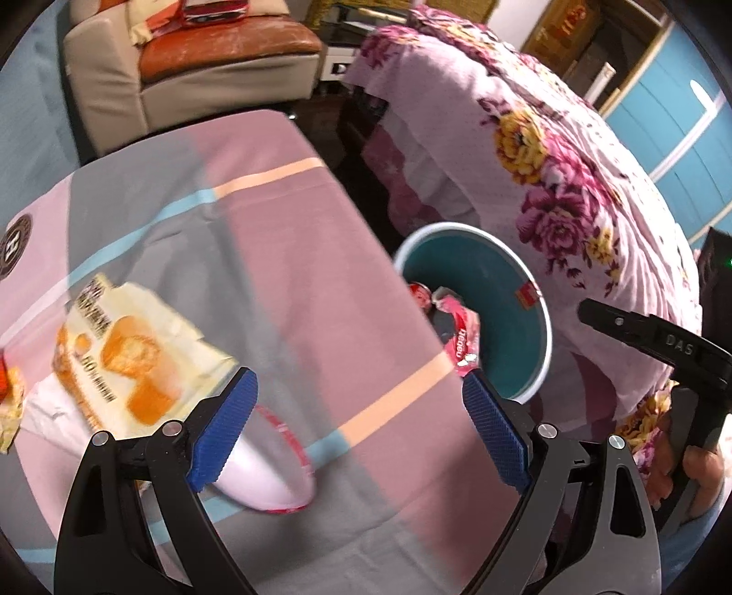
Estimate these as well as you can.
Q1. Work out how far the spot at pixel (440, 312) is from the camera's viewpoint.
A) 54 cm
B) 23 cm
C) 35 cm
D) 82 cm
A1. C

Q2. What's the depth to the spot at pixel (466, 296)?
A) 43 cm
B) 22 cm
A2. A

Q3. The spot at pixel (570, 278) and the spot at pixel (234, 513): which one is nearer to the camera?
A) the spot at pixel (234, 513)
B) the spot at pixel (570, 278)
A3. A

Q4. how far away is the spot at pixel (222, 199) from the camera in this shot
A) 36 cm
B) 20 cm
A4. B

Q5. Checking: how far is the spot at pixel (466, 296) from the spot at pixel (433, 282)?
A) 3 cm
B) 5 cm
C) 7 cm
D) 2 cm
A5. C

Q6. I'm checking: the spot at pixel (375, 169) further than 30 cm from the camera?
A) No
B) Yes
A6. B

Q7. Depth estimate for the spot at pixel (433, 282), please.
A) 41 cm
B) 72 cm
C) 24 cm
A7. A

Q8. If you measured straight from the spot at pixel (375, 169) to the spot at pixel (222, 199) with a ruler, what would you get?
A) 77 cm
B) 54 cm
C) 38 cm
D) 110 cm
A8. B

